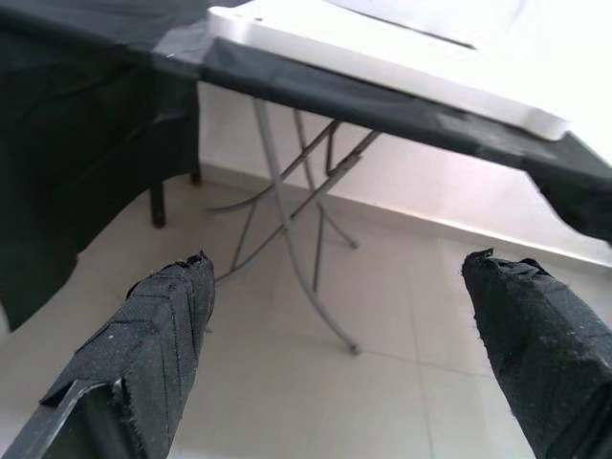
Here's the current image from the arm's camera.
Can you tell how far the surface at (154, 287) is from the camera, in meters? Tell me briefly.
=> Estimated at 0.081 metres.
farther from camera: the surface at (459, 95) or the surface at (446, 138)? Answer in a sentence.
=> My answer is the surface at (459, 95).
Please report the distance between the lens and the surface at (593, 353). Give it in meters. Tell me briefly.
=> 0.062 metres from the camera.
